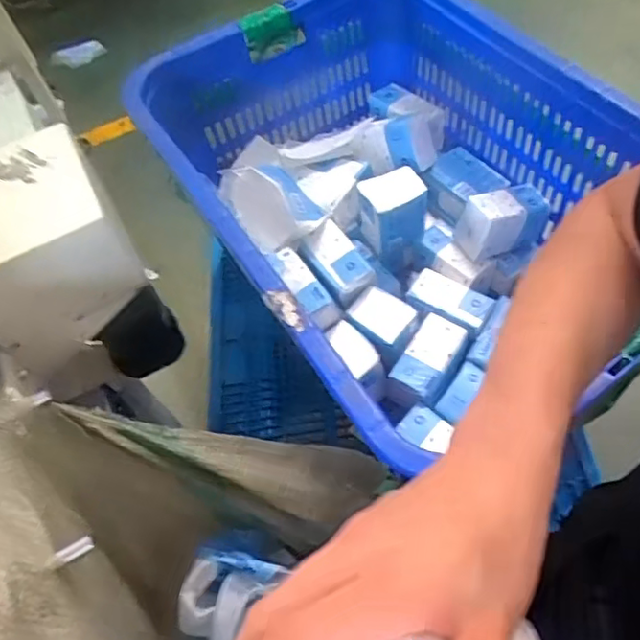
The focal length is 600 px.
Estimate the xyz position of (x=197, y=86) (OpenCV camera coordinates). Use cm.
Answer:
(-17.3, -34.3, 87.4)

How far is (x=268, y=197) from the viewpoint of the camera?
85.3 cm

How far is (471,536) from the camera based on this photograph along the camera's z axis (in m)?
0.235

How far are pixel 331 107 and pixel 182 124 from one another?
26.1 centimetres

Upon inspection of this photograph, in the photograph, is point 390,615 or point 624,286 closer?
point 390,615

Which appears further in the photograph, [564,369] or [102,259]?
[102,259]

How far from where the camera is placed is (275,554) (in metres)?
0.696

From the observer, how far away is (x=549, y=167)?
32.92 inches

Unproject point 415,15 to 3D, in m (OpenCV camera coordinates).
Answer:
(0.159, -0.501, 0.939)

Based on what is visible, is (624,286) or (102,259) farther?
(102,259)

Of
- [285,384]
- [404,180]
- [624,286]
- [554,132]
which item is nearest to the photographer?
[624,286]

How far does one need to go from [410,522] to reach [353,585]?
32 mm

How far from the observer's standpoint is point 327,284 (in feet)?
2.777

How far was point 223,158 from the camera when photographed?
96.8 cm

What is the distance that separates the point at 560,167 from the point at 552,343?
60.8 cm

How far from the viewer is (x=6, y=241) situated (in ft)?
1.887

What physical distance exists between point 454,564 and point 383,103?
2.953ft

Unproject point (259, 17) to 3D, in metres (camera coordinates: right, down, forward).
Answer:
(-0.083, -0.431, 0.835)

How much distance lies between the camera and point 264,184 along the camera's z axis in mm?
844

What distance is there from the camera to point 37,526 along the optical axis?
0.453 m

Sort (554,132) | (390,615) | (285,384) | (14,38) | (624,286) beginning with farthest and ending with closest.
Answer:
(14,38) → (285,384) → (554,132) → (624,286) → (390,615)

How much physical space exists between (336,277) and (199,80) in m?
0.350

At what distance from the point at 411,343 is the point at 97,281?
0.424 meters
